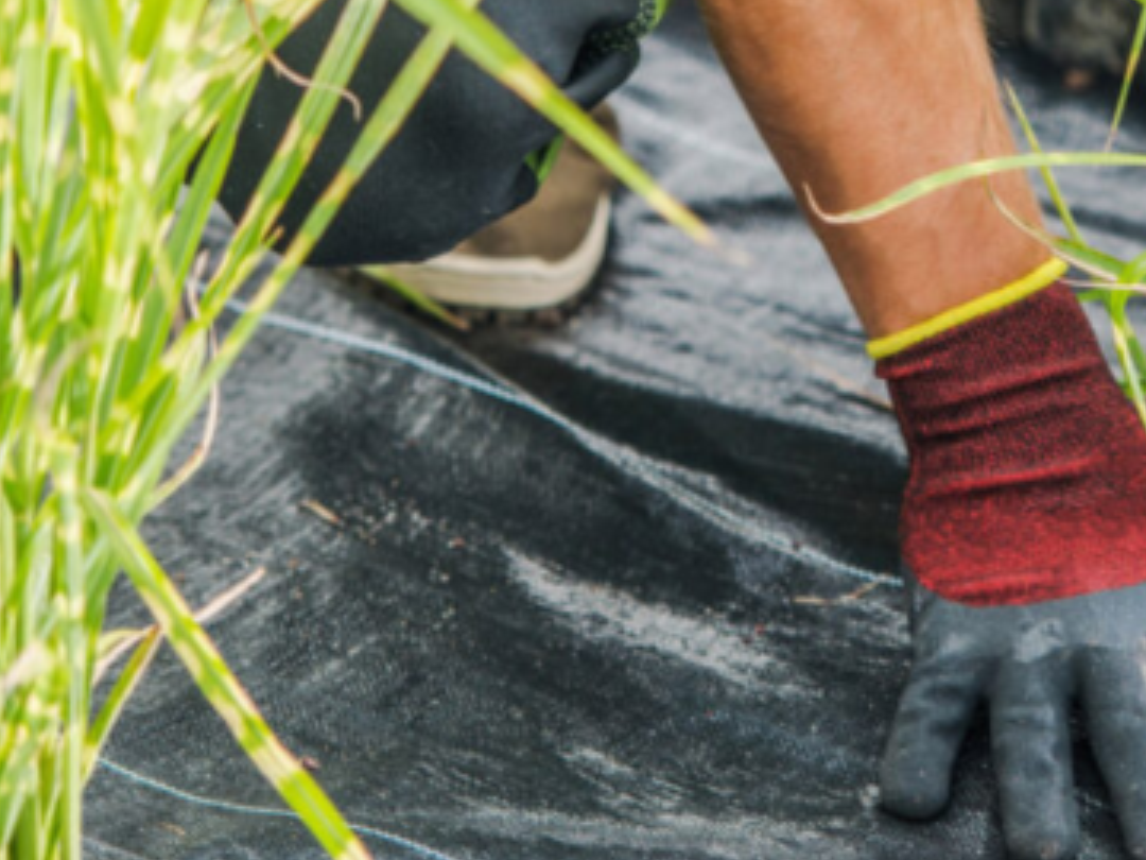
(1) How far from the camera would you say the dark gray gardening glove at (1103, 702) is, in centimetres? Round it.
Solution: 85 centimetres from the camera.
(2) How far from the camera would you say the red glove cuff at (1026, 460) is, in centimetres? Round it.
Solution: 89 centimetres from the camera.
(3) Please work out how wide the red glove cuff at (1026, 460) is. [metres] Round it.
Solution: Close to 0.09 metres.
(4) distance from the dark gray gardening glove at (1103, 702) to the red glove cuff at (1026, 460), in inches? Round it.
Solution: I'd say 3 inches.
